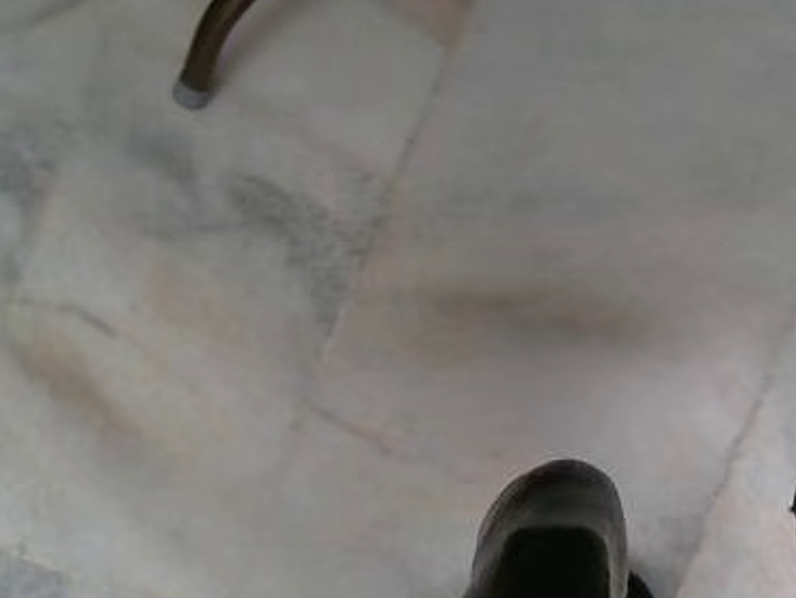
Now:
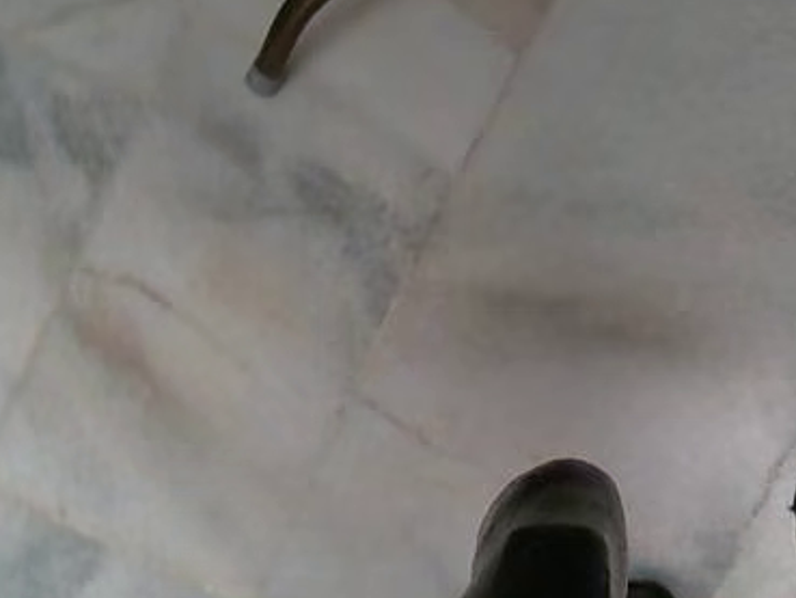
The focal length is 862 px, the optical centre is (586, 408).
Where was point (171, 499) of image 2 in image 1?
[132, 526]
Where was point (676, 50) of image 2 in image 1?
[605, 36]
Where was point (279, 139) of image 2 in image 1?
[212, 153]
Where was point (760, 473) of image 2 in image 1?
[719, 454]
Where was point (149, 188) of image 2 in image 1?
[83, 213]
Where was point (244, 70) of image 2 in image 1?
[170, 84]
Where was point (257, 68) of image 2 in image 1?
[183, 81]
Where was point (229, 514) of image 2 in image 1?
[193, 537]
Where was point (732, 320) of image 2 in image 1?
[681, 304]
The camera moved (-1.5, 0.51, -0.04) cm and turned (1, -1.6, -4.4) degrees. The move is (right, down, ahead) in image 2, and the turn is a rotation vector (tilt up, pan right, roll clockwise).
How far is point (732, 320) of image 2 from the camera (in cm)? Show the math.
Match in image 1: (681, 304)
Lens distortion: small
Corrected for the turn = (681, 304) rotated by (-1, 1.6, 4.4) degrees = (712, 327)
Parallax in x = 712 - 732 = -20 px
Pixels from centre = 712 - 586 = 126 px
Depth = (focal length · move right - pixels from centre · move ahead) / parallax = (862 · (-1.5) - 126 · (-0.04)) / (-20) = (-1293 - (-5.04)) / (-20) = -1287.96 / (-20) = 64.4 cm
